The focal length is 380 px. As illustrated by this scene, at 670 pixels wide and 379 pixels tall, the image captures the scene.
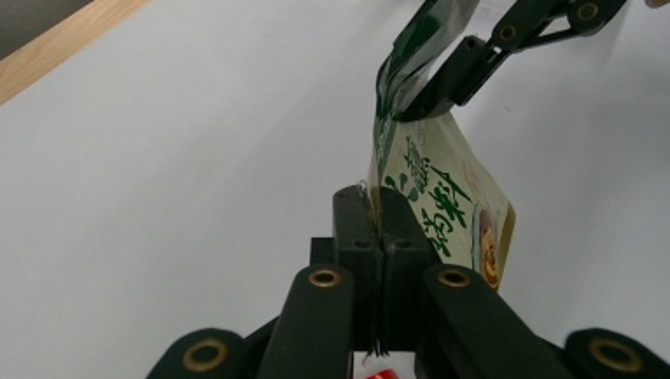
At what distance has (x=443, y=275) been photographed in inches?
2.94

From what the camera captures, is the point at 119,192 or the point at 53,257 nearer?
the point at 53,257

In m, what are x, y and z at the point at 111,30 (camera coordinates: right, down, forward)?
(-0.211, -0.150, 0.353)

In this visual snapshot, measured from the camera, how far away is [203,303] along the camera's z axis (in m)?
0.22

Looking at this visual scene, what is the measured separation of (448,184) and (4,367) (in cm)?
25.6

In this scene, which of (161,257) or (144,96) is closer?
(161,257)

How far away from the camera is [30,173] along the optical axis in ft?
0.89

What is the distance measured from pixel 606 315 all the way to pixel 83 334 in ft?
0.97

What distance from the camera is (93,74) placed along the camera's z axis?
32.3 cm

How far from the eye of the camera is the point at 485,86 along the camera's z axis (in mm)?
305

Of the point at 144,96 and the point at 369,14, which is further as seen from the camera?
the point at 369,14

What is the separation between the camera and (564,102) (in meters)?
0.29

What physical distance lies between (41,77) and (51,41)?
54mm

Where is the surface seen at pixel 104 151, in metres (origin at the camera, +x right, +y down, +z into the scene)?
(-0.173, -0.029, 0.280)

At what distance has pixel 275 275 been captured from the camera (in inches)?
8.97

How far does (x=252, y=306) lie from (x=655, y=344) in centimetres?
22.0

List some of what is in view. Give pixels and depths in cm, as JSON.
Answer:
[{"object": "thin pouch", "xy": [441, 191], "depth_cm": 16.6}]

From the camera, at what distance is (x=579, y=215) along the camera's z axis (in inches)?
9.60
